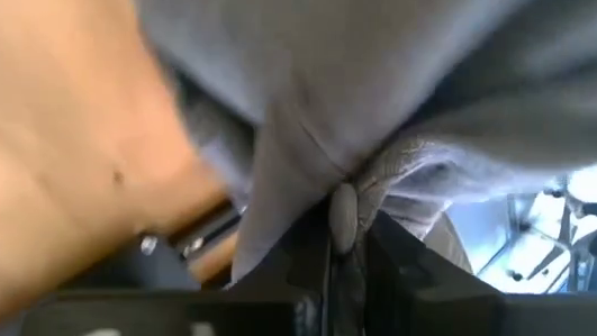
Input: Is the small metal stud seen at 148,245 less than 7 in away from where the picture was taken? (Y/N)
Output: N
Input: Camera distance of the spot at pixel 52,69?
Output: about 8.6 in
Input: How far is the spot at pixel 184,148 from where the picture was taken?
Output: about 10.7 in
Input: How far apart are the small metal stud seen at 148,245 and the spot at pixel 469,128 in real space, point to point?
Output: about 8.9 in
